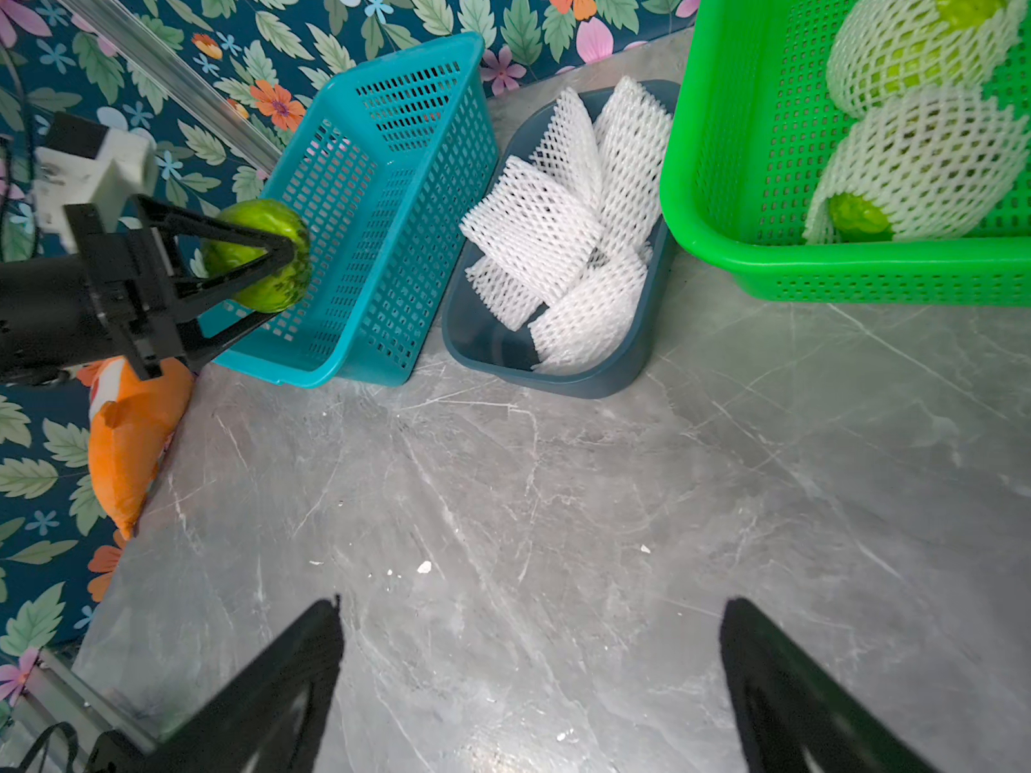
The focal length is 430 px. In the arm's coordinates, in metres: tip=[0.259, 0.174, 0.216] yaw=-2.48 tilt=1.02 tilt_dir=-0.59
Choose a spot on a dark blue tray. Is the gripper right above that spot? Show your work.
Dark blue tray: pixel (482, 341)
Where the gripper would land: (683, 621)
Offset right in the image ≈ -0.128 m
Offset up in the image ≈ 0.201 m
Image right, in the arm's axes = (cos(yaw), sin(yaw)) = (cos(-2.48), sin(-2.48)) = (-0.789, -0.614)
Image up, in the arm's axes = (-sin(yaw), cos(yaw)) = (0.614, -0.789)
Move = offset right × image right + offset up × image up = -0.128 × (-0.789, -0.614) + 0.201 × (0.614, -0.789) = (0.224, -0.080) m
Goal = tip + move = (0.259, 0.174) + (0.224, -0.080) = (0.483, 0.094) m
Length of the move = √(0.224² + (-0.080)²) = 0.238 m
Lined up (within 0.02 m)? 0.238 ≥ 0.02, so no
